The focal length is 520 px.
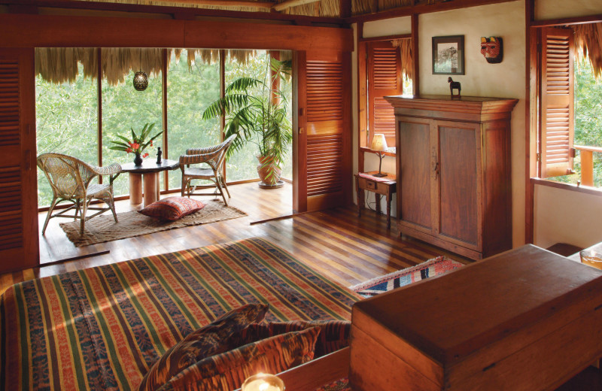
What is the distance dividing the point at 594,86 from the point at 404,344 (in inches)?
170

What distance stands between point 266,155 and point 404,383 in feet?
23.8

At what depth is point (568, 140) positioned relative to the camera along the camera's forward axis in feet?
14.5

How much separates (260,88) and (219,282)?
5.41 meters

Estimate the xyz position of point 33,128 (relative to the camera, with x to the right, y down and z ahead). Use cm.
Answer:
(-238, -60, 459)

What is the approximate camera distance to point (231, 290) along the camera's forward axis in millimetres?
2984

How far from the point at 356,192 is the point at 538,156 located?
104 inches

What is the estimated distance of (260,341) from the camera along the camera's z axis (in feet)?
6.22

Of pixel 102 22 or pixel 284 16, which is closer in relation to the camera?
pixel 102 22

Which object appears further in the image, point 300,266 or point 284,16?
point 284,16

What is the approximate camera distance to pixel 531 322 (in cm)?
67

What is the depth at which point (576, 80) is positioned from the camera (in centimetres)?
435

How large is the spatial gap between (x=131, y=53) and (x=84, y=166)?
90.7 inches

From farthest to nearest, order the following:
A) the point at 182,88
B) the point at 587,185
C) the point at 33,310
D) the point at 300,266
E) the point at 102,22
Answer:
the point at 182,88 > the point at 102,22 > the point at 587,185 > the point at 300,266 > the point at 33,310

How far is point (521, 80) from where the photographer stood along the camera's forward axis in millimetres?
4465

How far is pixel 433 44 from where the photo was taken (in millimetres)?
5309

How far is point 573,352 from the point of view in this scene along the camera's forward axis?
74 centimetres

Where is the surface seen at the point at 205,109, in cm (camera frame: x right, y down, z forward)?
(-143, -129, 774)

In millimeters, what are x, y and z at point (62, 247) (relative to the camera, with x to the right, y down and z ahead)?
(-2419, 522, 5223)

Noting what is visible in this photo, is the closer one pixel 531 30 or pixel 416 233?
pixel 531 30

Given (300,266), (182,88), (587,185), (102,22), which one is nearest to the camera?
(300,266)

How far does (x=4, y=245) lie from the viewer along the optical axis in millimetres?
4578

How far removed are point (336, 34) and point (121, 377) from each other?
5.12 metres
